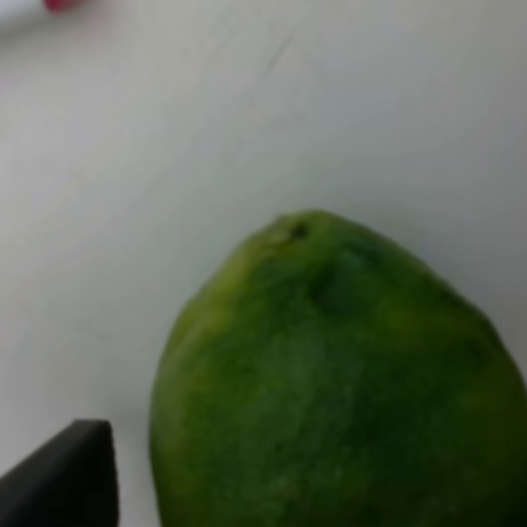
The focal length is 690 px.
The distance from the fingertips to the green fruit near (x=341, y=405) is 3.7 centimeters.
